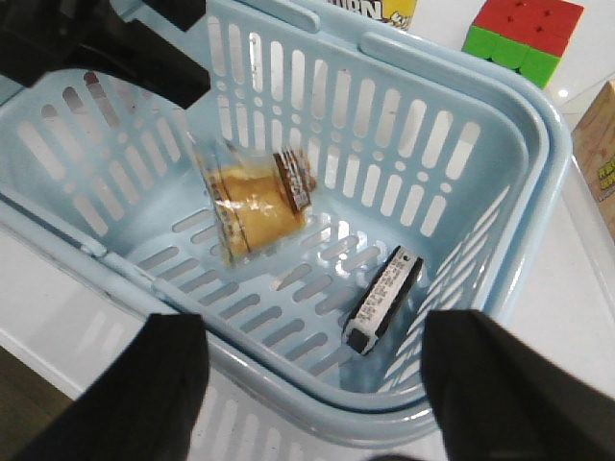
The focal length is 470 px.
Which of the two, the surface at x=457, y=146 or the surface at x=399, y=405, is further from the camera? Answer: the surface at x=457, y=146
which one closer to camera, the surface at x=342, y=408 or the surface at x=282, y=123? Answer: the surface at x=342, y=408
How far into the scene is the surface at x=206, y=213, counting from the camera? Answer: ~441 mm
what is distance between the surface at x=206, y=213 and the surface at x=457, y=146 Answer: ~233 mm
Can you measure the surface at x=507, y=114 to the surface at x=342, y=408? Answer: ~200 mm
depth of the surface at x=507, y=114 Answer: ~285 mm
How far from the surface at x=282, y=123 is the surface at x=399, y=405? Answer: ~271 mm
